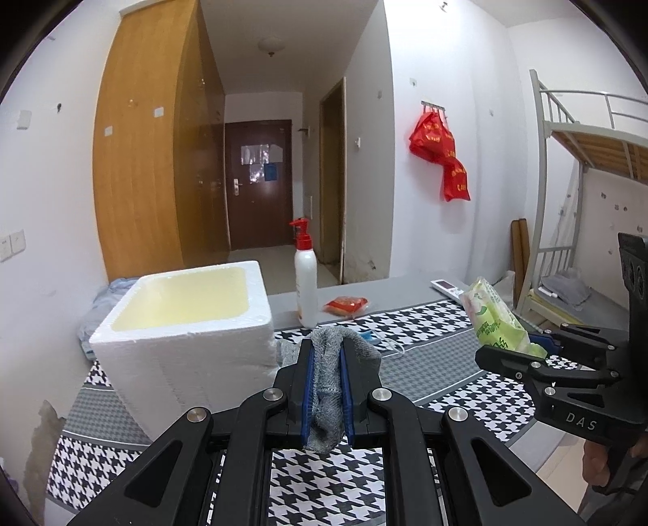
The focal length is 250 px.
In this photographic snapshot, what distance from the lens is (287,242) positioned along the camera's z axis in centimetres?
397.8

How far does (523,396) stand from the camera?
25.5 centimetres

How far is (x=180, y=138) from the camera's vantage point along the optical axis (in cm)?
113.7

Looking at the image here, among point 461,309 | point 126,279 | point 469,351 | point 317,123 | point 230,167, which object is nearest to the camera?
point 469,351

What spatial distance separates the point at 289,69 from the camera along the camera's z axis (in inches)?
88.48

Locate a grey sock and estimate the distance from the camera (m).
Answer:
(326, 364), 0.111 m

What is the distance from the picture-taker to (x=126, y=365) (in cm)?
15.5

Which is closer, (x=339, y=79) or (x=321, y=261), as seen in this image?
(x=339, y=79)

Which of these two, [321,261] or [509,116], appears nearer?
[509,116]

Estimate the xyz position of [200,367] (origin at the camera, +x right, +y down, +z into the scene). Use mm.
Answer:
(-104, 71, 180)

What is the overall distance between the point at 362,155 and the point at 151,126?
145.5 centimetres

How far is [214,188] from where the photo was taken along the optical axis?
8.064 ft

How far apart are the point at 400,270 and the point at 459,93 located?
1.411 metres

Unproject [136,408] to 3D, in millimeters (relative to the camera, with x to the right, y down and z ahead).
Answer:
(-189, 127, 171)

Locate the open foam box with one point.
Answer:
(182, 319)

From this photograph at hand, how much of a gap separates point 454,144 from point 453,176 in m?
0.213

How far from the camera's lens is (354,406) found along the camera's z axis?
0.241 feet

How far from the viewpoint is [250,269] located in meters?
0.302

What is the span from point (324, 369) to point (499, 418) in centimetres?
29.9
